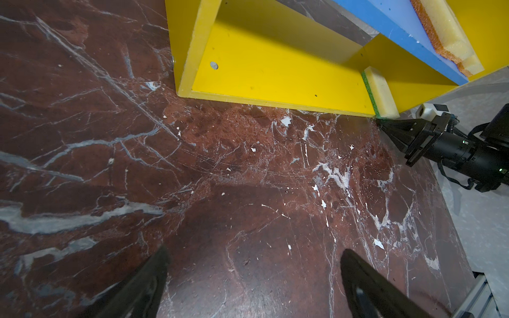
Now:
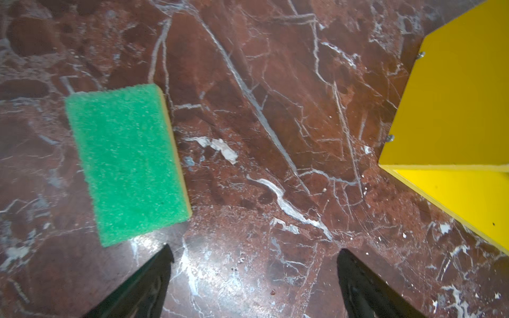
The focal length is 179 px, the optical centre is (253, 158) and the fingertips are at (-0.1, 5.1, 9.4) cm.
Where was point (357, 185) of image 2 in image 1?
[163, 130]
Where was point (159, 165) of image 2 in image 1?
out of view
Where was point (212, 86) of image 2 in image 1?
out of view
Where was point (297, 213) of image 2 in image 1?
[76, 218]
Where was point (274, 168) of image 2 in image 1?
out of view
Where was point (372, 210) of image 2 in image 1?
[200, 146]
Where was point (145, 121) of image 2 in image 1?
out of view
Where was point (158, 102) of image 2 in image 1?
out of view
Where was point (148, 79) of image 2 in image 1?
out of view
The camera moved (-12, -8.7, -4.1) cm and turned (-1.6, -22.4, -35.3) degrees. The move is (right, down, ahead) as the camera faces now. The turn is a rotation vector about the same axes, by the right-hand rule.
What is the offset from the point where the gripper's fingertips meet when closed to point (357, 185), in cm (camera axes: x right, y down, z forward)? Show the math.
Match in image 1: (163, 130)
Lens distortion: small
With the camera's turn undone = (163, 130) rotated by (1.6, 22.4, 35.3) degrees = (266, 104)
Parallax in x = 266 − 357 = -91 px
Pixels from centre = 266 − 253 = 13 px
Depth = (focal length × move right − pixels from centre × move ahead) ÷ parallax = (179 × (-12) − 13 × (-4.1)) ÷ (-91) = (-2148 − (-53.3)) ÷ (-91) = -2094.7 ÷ (-91) = 23.0 cm
Right of the camera ≈ 13.3 cm
Down from the camera ≈ 3.3 cm
From the fingertips = (right, down, depth) − fingertips = (13.3, 3.3, 23.0) − (-0.1, 5.1, 9.4) = (13.4, -1.8, 13.6) cm
Between the fingers? no
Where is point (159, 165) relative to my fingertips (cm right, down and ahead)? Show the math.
Match in image 1: out of view, so can't triangulate
Depth by eye ≈ 15.5 cm
Right of the camera = (x − centre x) × depth ÷ focal length = (159 − 253) × 15.5 ÷ 179 = -8.1 cm
Down from the camera = (y − centre y) × depth ÷ focal length = (165 − 158) × 15.5 ÷ 179 = 0.6 cm
From the fingertips = (right, down, depth) − fingertips = (-8.1, 0.6, 15.5) − (-0.1, 5.1, 9.4) = (-8.0, -4.5, 6.1) cm
Between the fingers? no
